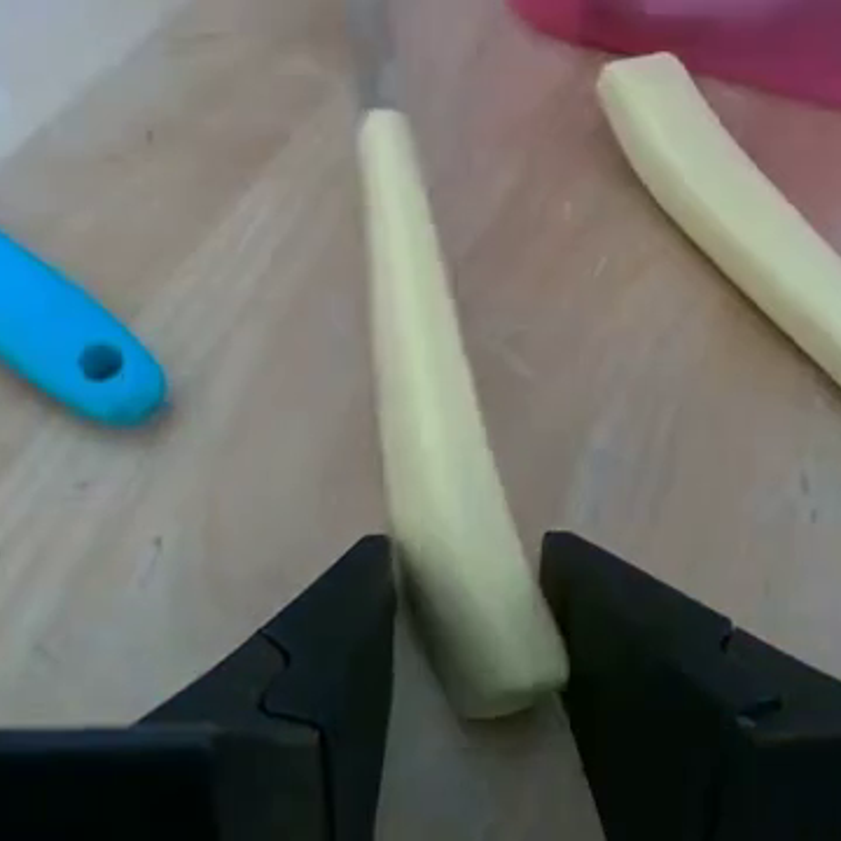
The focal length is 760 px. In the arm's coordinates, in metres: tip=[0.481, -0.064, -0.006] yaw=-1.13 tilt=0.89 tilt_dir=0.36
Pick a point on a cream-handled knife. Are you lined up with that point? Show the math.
Cream-handled knife: pixel (431, 400)
Where the gripper would land, going straight down: (459, 559)
Offset right in the picture: about -0.005 m
Offset up in the picture: about 0.020 m
Picture right, in the arm's axes = (cos(yaw), sin(yaw)) = (cos(-1.13), sin(-1.13)) = (0.427, -0.904)
Picture up, in the arm's axes = (-sin(yaw), cos(yaw)) = (0.904, 0.427)
Move = offset right * picture right + offset up * picture up = -0.005 * (0.427, -0.904) + 0.020 * (0.904, 0.427) = (0.016, 0.013) m
New position = tip + move = (0.481, -0.064) + (0.016, 0.013) = (0.497, -0.051) m
Length of the move = sqrt(0.016^2 + 0.013^2) = 0.021 m
Lined up (within 0.02 m)? 0.021 >= 0.02, so no
